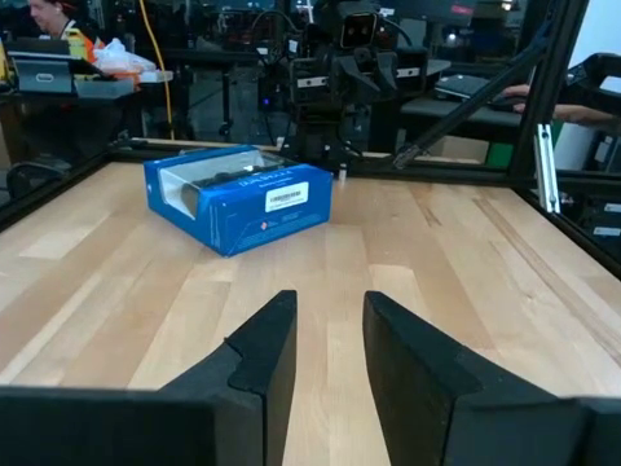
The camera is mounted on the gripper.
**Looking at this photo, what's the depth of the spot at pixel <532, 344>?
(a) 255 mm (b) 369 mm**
b

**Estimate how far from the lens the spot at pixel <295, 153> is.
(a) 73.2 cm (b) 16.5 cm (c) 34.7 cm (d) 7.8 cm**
a

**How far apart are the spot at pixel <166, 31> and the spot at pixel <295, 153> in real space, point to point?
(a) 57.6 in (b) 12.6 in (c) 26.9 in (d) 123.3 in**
d

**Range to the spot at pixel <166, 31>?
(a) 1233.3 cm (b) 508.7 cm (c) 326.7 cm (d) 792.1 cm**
c

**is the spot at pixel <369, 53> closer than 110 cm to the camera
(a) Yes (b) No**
a

